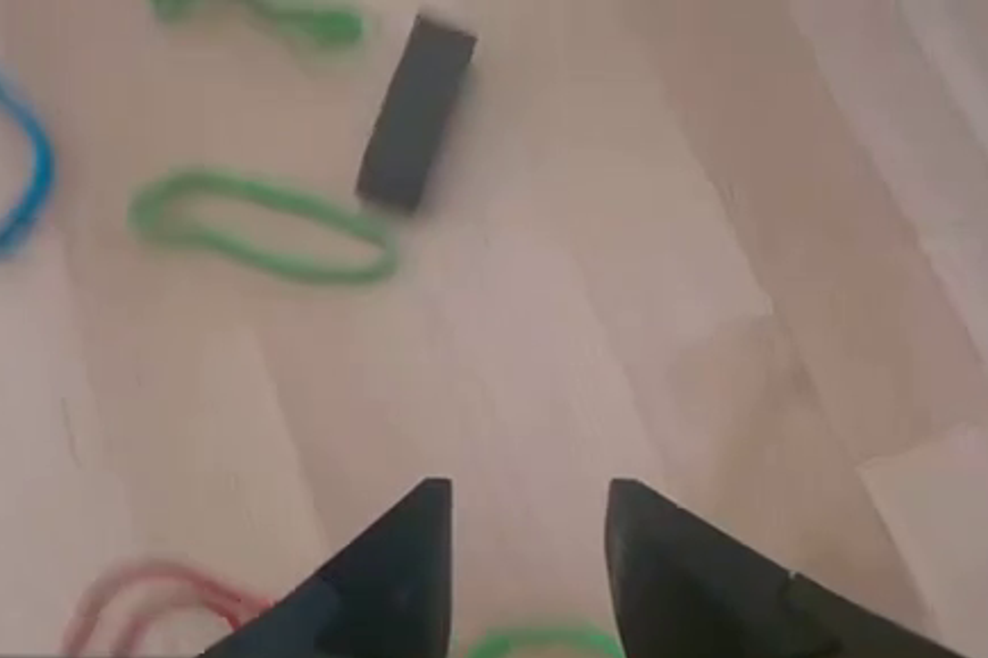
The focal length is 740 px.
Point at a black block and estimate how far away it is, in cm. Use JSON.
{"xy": [414, 112], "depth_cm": 21.2}
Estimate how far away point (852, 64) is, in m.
0.23
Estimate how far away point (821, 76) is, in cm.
22.7
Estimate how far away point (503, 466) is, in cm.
20.1
